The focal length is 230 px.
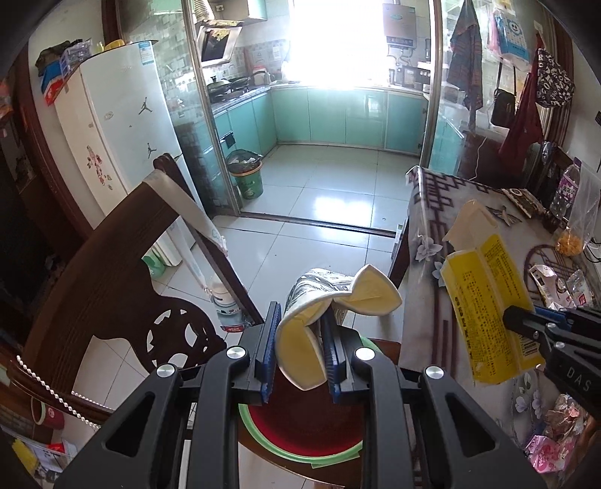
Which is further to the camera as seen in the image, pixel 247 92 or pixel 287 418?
pixel 247 92

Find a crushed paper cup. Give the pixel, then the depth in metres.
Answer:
(296, 348), 0.097 metres

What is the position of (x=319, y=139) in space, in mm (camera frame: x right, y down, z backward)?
(207, -1319, -2445)

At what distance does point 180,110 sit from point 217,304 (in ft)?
4.485

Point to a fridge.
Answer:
(113, 131)

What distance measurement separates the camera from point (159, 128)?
1.002 metres

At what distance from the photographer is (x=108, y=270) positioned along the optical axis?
0.231 metres

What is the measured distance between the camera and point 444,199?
477mm

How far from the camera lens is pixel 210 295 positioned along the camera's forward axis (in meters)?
0.545

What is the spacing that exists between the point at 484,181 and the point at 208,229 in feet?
4.105

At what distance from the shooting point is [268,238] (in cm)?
152.3

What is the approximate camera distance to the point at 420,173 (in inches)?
21.86

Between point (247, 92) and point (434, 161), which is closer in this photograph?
point (434, 161)

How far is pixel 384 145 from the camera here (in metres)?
2.222

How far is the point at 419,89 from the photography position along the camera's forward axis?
1779mm

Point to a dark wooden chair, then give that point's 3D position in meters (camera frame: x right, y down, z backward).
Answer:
(113, 286), at (-0.259, 0.045, -0.238)

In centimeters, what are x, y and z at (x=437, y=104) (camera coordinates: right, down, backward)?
(61.5, -67.3, -74.8)

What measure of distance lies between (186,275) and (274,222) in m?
0.710

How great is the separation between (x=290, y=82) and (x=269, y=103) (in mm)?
360

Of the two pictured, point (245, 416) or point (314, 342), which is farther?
point (245, 416)
